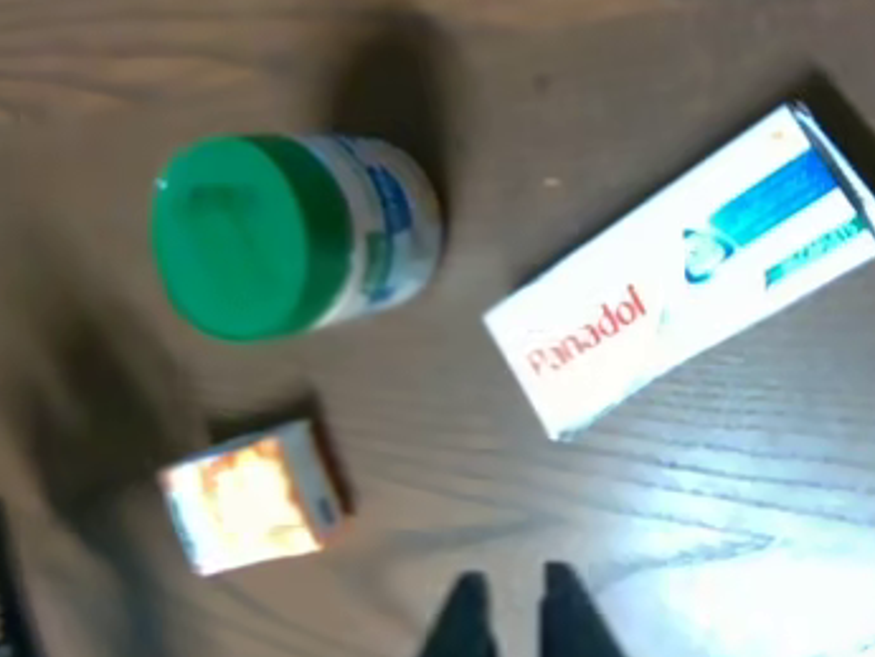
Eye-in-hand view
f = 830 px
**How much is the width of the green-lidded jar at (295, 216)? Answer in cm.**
6.1

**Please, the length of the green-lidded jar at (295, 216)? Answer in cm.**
9.9

